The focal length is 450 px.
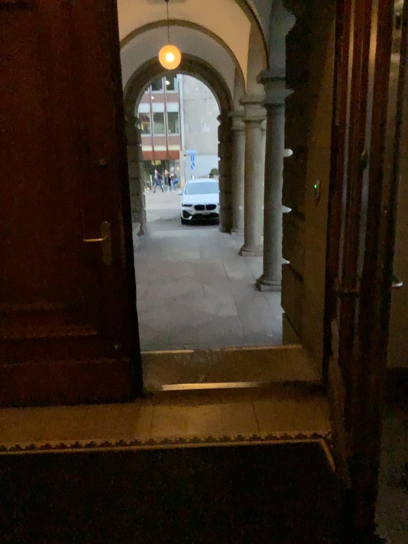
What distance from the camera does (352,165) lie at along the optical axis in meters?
1.89

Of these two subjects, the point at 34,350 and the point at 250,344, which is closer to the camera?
the point at 34,350

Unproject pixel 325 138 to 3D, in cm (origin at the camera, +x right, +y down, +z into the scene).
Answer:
(72, -75, 264)

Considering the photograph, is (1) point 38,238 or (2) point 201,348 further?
(2) point 201,348

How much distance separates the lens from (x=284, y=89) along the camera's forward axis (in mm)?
4008

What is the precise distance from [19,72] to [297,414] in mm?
2404

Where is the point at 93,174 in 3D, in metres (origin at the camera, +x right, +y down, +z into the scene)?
(-0.60, -0.50, 2.47)

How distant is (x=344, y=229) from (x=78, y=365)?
68.3 inches

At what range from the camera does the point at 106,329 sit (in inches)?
106

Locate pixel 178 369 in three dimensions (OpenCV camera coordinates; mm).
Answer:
(-169, 713, 3090)

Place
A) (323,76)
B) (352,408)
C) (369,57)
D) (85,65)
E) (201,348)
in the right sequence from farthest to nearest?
(201,348) > (323,76) > (85,65) > (352,408) > (369,57)

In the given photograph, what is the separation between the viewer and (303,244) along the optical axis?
325 cm

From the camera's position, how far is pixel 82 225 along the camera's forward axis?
255 centimetres

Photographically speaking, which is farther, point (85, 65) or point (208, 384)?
point (208, 384)

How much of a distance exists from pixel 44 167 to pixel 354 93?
166 centimetres

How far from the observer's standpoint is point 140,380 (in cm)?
291

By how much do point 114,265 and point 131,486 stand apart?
116 centimetres

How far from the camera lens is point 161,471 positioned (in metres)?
2.14

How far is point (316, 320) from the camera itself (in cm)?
307

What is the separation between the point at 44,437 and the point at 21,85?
1887mm

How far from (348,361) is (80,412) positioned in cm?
164

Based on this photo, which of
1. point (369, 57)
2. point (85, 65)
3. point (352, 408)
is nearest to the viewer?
point (369, 57)

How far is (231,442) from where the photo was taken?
2342 millimetres
